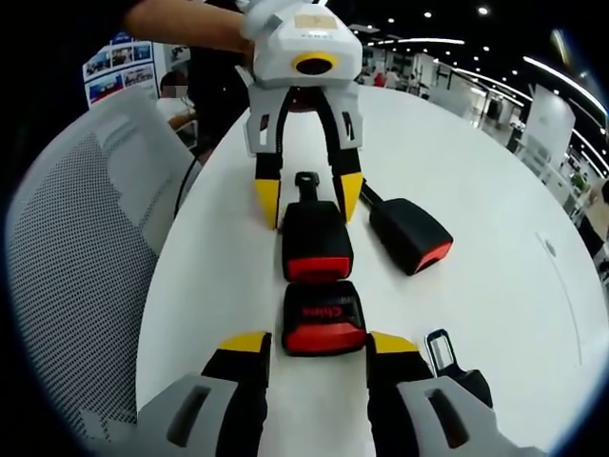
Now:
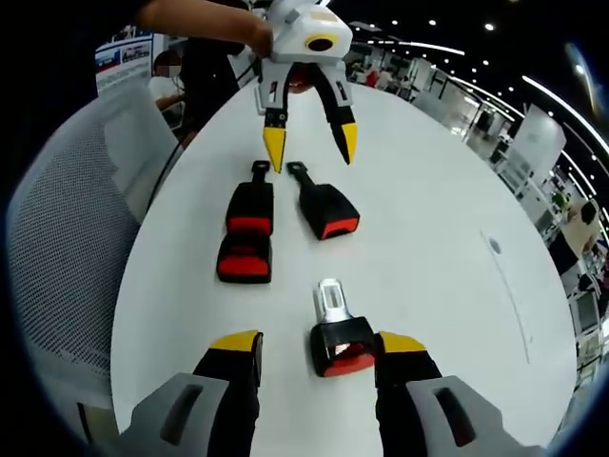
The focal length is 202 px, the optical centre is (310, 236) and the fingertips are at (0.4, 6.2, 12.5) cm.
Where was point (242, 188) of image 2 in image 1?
[291, 212]
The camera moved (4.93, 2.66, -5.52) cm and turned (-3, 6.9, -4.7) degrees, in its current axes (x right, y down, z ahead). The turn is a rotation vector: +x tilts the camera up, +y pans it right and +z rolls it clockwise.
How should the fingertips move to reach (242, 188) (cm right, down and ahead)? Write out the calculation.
Match in image 1: (291, 212)
Lens distortion: too large to triangulate
Depth by eye: about 22.3 cm
Right of the camera: about -8.0 cm
Down from the camera: about -5.6 cm
Offset = (right, down, depth) - fingertips = (-8.0, -5.6, 22.3) - (0.4, 6.2, 12.5) = (-8.4, -11.8, 9.8) cm
Between the fingers? no
